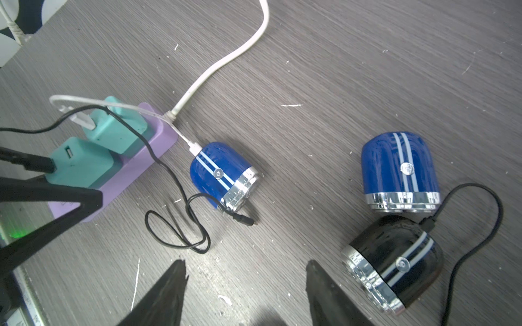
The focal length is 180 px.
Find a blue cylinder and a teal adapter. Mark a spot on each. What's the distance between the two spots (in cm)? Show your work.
Blue cylinder: at (399, 178), depth ≈ 15.7 cm
Teal adapter: at (86, 163), depth ≈ 16.6 cm
Difference in the image plane ≈ 27.8 cm
Depth difference = 16.6 - 15.7 = 0.9 cm
Distance = √(difference in the image plane² + depth difference²) = √(27.8² + 0.9²) = 27.8 cm
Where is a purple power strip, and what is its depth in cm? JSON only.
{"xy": [164, 138], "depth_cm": 21.2}
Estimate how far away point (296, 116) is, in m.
0.22
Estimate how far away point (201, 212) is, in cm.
21.1
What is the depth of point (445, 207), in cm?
17.5
